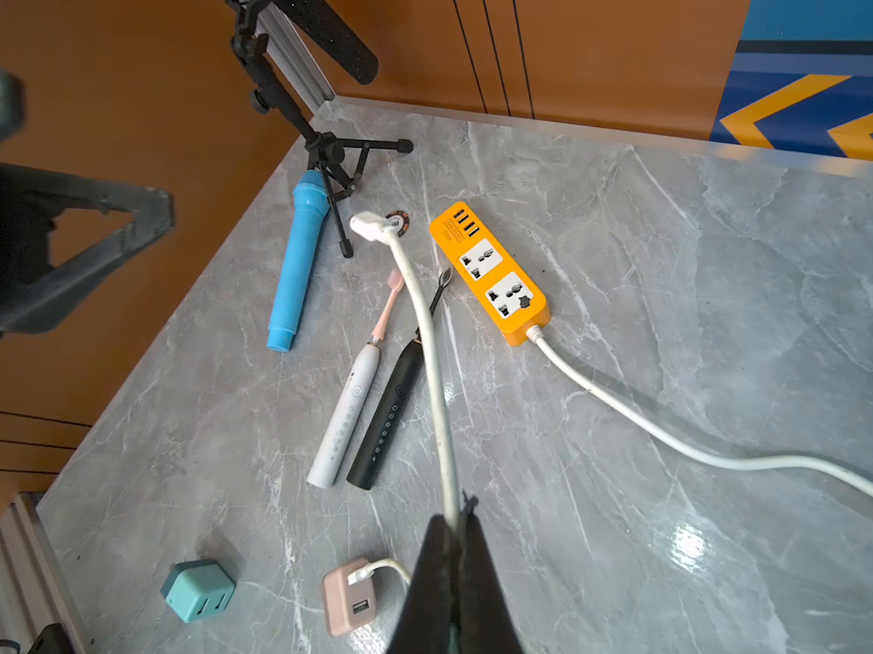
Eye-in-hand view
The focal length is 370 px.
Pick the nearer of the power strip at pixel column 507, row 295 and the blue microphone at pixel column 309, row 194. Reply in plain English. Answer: It's the power strip.
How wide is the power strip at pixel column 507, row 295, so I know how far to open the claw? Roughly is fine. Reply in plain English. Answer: I'd say 49 mm.
